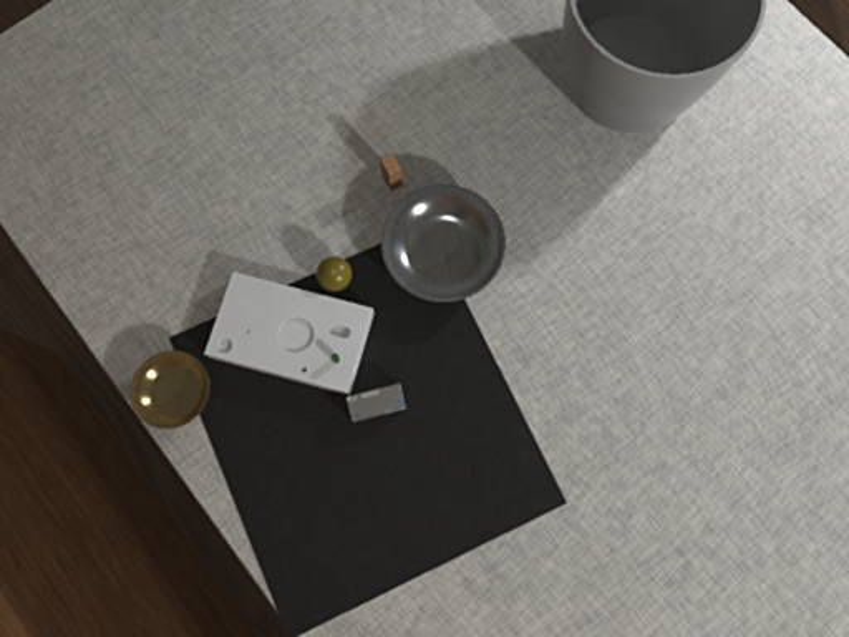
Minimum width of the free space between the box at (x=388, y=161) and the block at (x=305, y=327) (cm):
16
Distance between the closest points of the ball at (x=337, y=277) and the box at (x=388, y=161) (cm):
11
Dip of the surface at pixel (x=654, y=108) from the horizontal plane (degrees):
82
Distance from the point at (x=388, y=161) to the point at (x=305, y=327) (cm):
22
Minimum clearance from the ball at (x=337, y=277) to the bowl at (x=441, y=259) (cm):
4
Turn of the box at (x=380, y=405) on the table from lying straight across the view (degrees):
14
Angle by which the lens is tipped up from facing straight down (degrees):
14
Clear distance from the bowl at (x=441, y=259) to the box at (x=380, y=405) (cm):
10
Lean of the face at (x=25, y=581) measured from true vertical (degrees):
0
